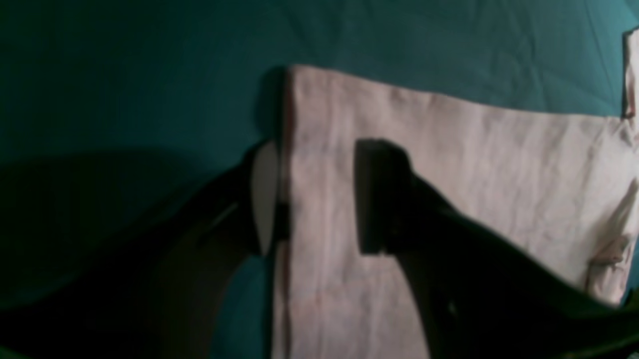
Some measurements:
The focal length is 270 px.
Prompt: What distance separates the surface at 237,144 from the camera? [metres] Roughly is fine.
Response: ~0.13 m

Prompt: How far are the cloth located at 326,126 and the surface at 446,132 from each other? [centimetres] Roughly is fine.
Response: ~9 cm

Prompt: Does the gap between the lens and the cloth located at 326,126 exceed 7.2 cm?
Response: yep

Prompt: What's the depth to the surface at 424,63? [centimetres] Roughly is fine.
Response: ~17 cm

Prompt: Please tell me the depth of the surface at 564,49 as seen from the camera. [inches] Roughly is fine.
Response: ~9 in

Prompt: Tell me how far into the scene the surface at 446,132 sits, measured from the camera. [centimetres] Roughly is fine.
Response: ~19 cm

